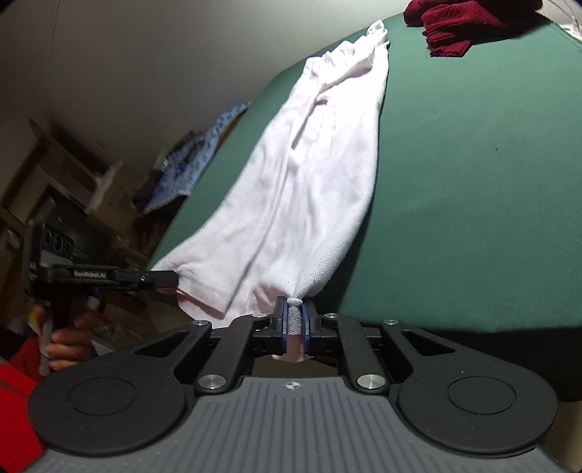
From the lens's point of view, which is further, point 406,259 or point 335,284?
point 335,284

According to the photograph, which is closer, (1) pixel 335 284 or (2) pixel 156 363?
(2) pixel 156 363

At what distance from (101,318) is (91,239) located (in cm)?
363.3

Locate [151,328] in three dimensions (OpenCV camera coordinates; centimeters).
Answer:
(-113.8, 71.2, 187.1)

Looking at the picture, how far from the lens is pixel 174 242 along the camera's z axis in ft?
1.638

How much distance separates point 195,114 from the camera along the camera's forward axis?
112.9cm

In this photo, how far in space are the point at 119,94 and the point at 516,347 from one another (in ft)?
5.527

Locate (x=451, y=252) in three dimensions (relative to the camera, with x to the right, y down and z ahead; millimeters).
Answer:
(101, 9, 154)

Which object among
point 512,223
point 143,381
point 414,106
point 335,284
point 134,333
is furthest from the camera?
point 134,333

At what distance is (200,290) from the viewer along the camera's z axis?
27.2 centimetres

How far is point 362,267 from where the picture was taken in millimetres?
196

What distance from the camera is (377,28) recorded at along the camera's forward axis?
402mm

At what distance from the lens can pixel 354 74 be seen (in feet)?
1.242

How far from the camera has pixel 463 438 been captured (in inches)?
1.22

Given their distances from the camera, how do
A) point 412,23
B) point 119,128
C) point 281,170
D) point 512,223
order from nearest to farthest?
point 512,223
point 281,170
point 412,23
point 119,128

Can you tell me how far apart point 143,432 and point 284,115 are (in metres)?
0.467

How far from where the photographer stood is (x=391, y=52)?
0.386m

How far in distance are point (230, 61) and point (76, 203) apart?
11.447 ft

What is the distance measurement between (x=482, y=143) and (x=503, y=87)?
0.096 m

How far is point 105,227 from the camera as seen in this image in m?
1.260

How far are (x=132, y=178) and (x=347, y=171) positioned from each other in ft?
4.931

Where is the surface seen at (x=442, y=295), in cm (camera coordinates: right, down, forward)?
(8.9, 3.4, 14.4)

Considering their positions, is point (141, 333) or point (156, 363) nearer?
point (156, 363)
